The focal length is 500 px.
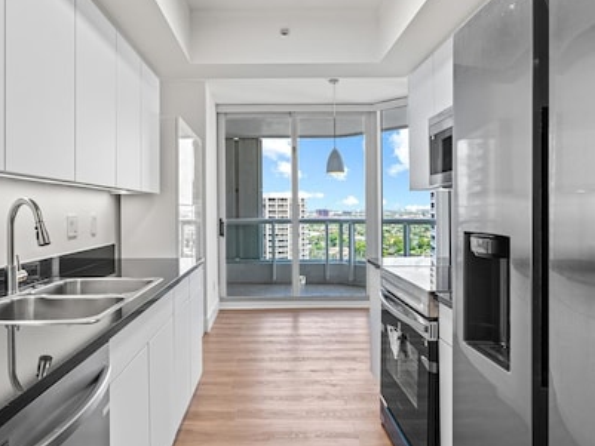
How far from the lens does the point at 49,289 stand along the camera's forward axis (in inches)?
82.9

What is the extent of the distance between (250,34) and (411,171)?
166 cm

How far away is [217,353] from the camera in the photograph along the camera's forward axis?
14.0ft

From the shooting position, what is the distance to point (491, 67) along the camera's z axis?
1.30 meters

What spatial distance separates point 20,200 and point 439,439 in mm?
1861

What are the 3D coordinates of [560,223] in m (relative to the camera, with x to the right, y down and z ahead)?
(0.49, 0.00, 0.98)

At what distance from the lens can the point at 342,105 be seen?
20.9 feet

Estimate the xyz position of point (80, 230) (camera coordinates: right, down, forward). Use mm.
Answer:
(-1248, 42, 2804)

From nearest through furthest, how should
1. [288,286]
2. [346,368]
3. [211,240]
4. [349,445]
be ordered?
[349,445] → [346,368] → [211,240] → [288,286]

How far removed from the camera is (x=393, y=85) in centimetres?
550

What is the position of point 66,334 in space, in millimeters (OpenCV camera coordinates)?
(-606, 291, 1272)

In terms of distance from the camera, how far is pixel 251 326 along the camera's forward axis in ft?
17.4

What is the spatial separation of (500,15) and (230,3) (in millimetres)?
2977

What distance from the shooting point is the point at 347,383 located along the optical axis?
3527 millimetres

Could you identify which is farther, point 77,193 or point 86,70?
point 77,193

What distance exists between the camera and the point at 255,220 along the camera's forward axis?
6.45 meters

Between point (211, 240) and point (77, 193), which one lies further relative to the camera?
point (211, 240)

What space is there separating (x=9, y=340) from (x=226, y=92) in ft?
15.5

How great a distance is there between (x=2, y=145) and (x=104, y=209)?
188 centimetres

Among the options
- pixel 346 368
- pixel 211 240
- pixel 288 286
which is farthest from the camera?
pixel 288 286

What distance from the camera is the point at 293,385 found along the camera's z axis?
11.4 ft

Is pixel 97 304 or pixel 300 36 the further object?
pixel 300 36

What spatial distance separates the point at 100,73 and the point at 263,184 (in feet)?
14.0
